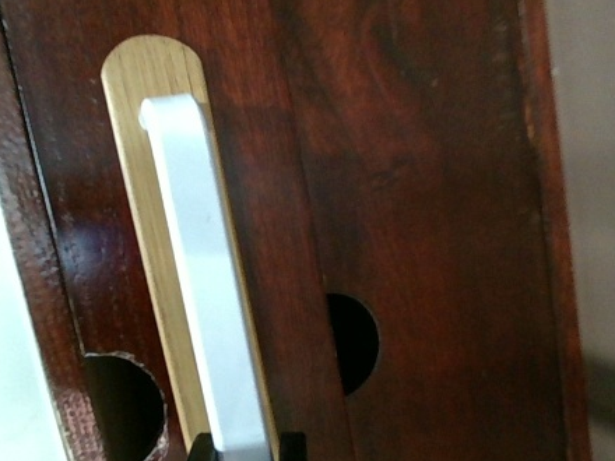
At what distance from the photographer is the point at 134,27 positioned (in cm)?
17.1

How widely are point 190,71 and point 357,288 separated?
94mm

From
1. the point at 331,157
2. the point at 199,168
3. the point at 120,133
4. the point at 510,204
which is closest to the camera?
the point at 199,168

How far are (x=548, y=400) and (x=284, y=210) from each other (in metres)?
0.143

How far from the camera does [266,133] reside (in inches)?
7.20

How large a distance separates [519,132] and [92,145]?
15.5 cm

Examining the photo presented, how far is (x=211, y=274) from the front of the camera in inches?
5.51

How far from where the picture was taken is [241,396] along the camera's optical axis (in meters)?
0.142

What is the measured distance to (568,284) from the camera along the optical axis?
0.741 feet

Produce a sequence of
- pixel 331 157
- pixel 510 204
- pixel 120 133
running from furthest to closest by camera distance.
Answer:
pixel 510 204
pixel 331 157
pixel 120 133

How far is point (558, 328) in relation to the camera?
8.95 inches

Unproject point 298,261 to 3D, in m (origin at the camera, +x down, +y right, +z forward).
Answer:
(0.011, -0.003, 0.188)

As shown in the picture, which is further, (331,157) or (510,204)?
(510,204)

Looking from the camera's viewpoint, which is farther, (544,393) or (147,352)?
(544,393)

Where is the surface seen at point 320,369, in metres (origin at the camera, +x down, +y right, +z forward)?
(0.050, 0.005, 0.194)

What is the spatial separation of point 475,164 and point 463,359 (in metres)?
0.077

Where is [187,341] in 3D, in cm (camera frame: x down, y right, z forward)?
(3.5, -3.8, 16.7)

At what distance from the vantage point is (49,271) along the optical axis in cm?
17.0

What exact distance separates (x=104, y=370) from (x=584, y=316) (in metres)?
0.190

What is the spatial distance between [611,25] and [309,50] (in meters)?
0.102

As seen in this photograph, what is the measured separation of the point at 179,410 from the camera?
0.588ft

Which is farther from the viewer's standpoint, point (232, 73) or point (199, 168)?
point (232, 73)

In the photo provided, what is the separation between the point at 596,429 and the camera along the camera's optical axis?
0.233m
